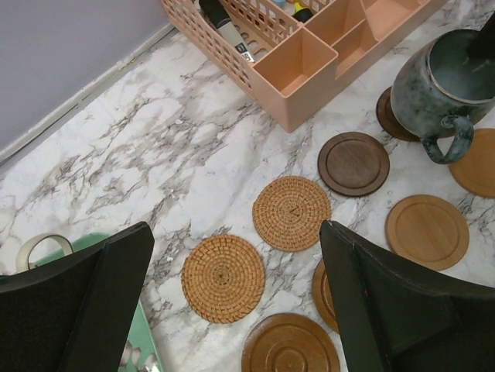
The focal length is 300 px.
camera to the glazed tan ceramic mug seen at x=23, y=252 distance pls
Answer in inches. 13.1 in
Measure how far the dark grey-teal mug seen at x=425, y=104 is from the gripper's fingertips. Answer in inches. 9.9 in
